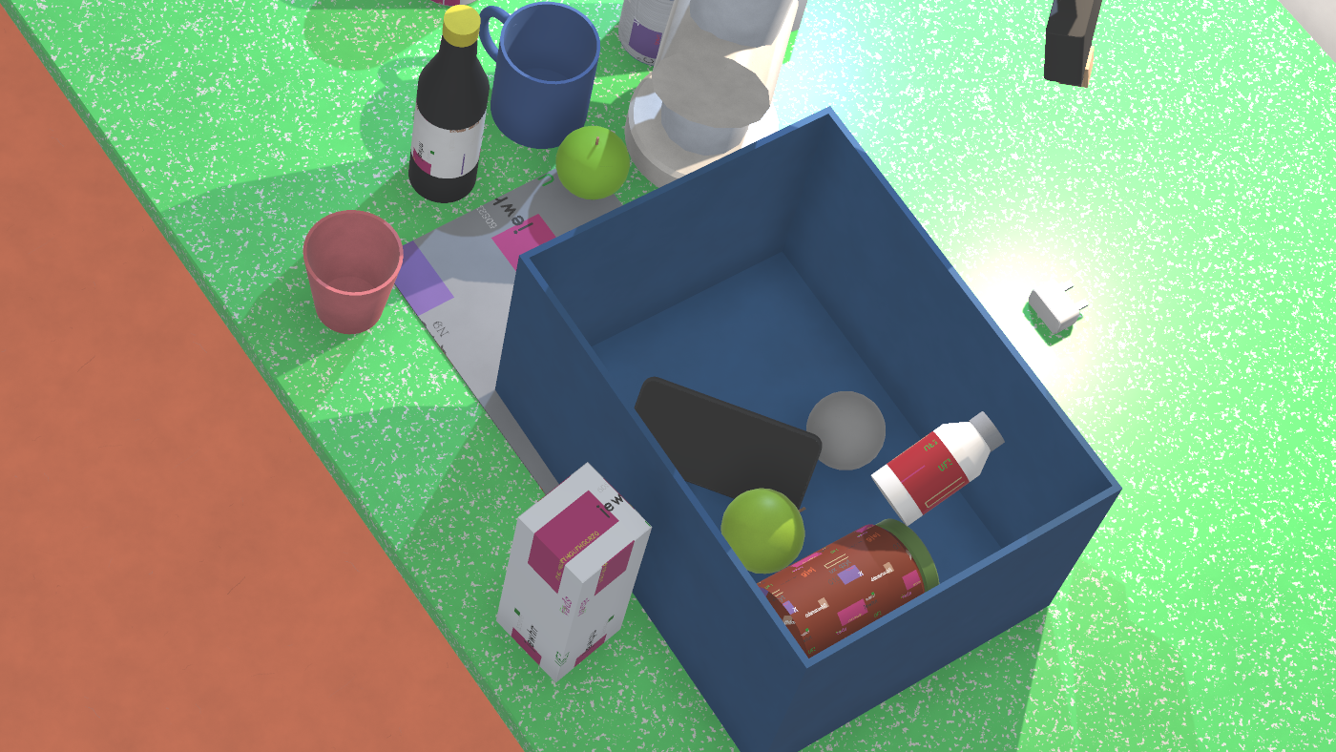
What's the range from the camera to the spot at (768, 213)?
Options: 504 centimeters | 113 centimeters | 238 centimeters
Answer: 238 centimeters
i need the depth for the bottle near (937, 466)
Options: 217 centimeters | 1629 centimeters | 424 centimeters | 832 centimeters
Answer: 217 centimeters
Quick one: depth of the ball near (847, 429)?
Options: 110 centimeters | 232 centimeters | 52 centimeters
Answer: 232 centimeters
